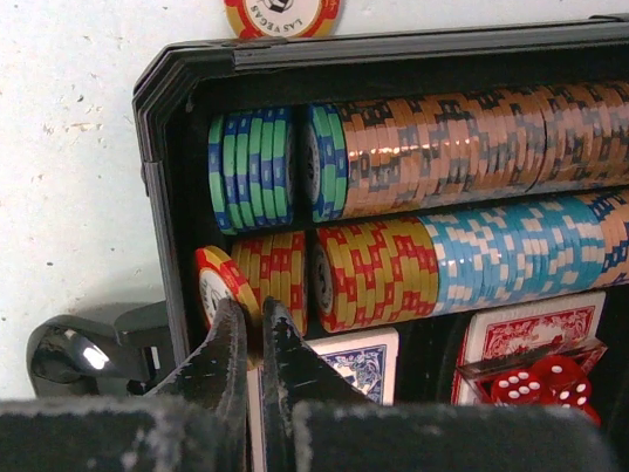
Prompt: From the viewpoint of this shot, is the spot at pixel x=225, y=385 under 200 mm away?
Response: Yes.

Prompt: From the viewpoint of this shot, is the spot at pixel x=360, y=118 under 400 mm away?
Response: Yes.

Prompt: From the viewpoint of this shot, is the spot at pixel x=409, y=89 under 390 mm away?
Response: Yes.

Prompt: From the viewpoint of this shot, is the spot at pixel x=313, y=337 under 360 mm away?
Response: Yes.

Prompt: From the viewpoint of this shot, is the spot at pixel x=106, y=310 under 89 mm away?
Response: No.

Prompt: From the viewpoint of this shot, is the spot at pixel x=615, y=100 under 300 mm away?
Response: Yes.

